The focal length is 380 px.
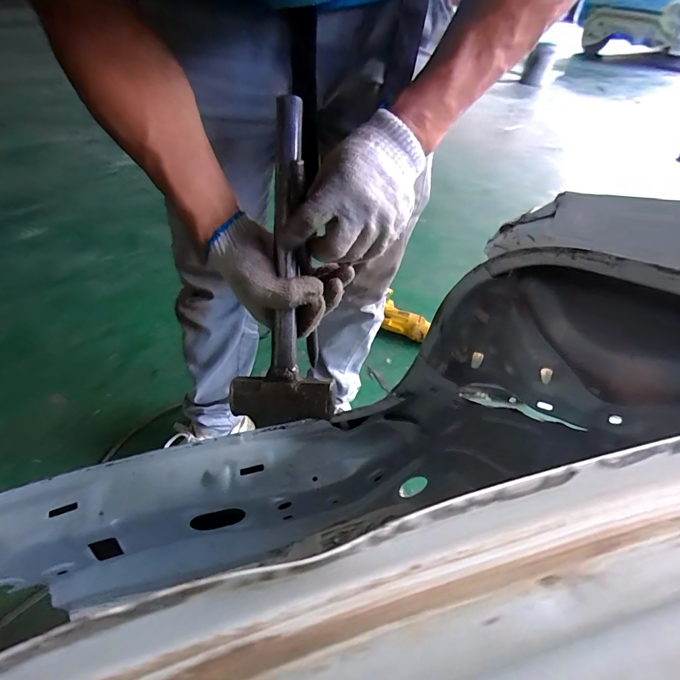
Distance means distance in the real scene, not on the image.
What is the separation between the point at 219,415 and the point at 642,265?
704 millimetres

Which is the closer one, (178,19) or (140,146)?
(140,146)

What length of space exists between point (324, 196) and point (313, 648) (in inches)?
12.37

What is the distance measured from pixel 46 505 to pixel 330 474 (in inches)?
12.64

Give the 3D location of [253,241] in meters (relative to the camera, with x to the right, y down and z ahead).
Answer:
(-0.085, -0.097, 0.374)

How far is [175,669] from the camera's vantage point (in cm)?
6.4

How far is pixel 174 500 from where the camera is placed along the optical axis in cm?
44.4

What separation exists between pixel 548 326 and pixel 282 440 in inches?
13.07

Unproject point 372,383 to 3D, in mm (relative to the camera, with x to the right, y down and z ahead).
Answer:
(86, 115, 1009)

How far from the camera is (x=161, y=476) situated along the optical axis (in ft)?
1.508

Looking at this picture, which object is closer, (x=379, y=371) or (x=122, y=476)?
(x=122, y=476)

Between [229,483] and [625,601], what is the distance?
1.444ft

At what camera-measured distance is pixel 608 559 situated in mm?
69

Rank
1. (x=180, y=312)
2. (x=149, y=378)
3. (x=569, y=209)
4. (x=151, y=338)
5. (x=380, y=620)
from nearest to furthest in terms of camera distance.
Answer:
1. (x=380, y=620)
2. (x=569, y=209)
3. (x=180, y=312)
4. (x=149, y=378)
5. (x=151, y=338)

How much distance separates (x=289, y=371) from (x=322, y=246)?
0.130m

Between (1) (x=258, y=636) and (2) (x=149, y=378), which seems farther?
(2) (x=149, y=378)

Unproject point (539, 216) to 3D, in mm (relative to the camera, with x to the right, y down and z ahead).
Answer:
(165, -102, 316)

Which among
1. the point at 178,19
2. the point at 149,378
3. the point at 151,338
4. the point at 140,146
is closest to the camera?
the point at 140,146

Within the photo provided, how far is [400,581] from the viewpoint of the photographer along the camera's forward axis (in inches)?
2.83

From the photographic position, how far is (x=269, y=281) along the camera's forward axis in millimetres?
360

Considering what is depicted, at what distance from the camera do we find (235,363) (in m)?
0.734

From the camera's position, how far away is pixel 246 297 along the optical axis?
37.5 centimetres

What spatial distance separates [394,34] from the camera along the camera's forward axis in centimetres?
41.9
